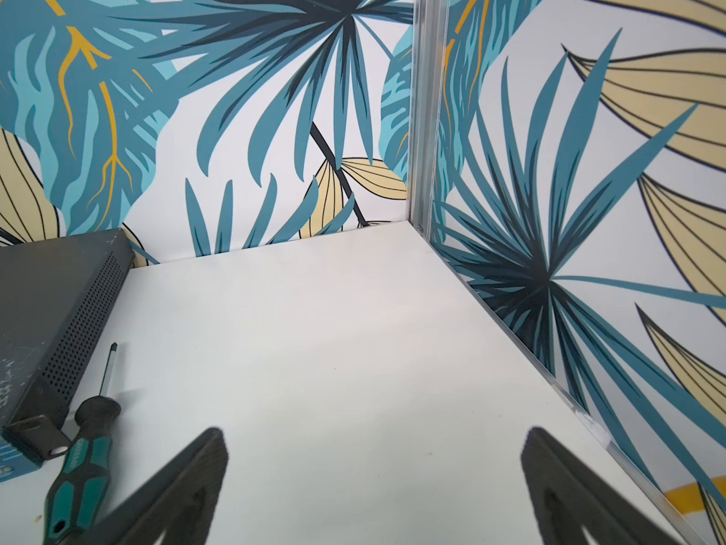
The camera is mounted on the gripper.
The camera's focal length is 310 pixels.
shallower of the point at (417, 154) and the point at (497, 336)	point at (497, 336)
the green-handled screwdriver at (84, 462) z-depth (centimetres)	21
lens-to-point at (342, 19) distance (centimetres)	39
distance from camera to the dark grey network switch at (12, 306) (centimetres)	31
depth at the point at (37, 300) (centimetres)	31
